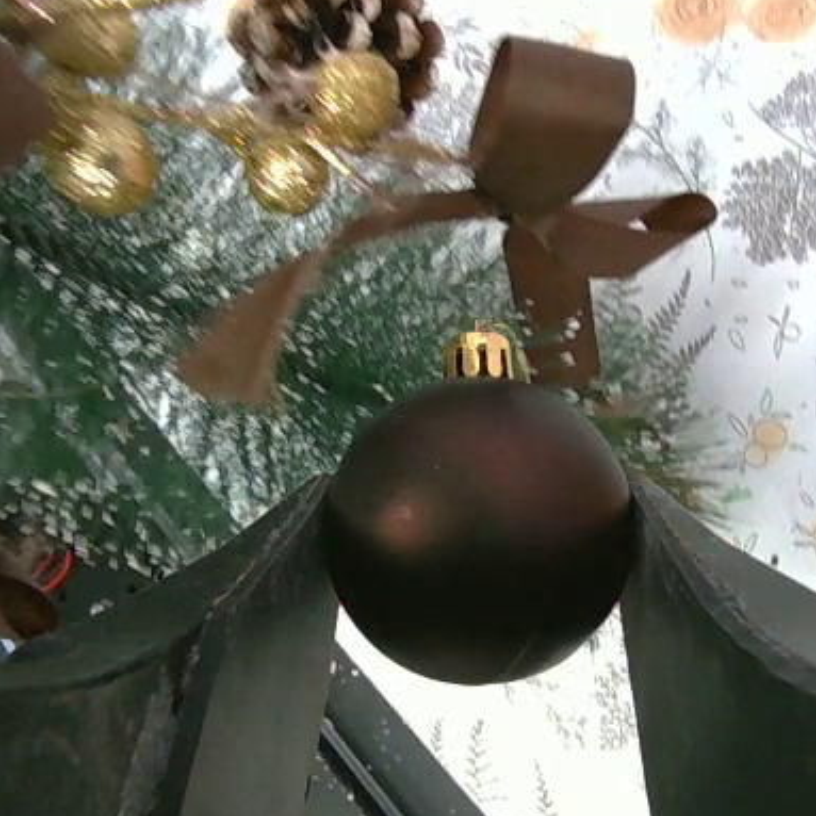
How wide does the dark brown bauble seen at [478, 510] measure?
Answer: 4.6 cm
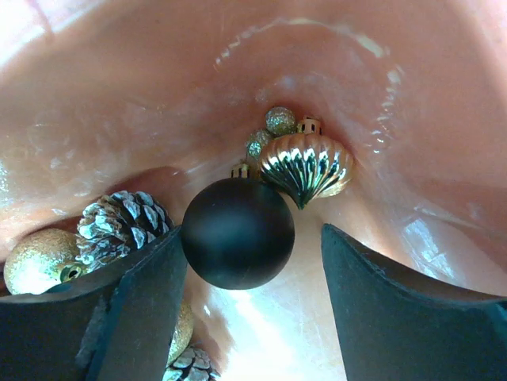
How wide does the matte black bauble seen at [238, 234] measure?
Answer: 4.6 cm
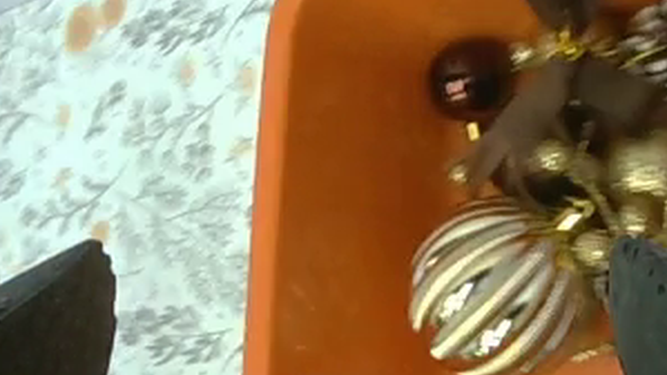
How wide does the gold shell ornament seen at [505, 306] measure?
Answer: 6.3 cm
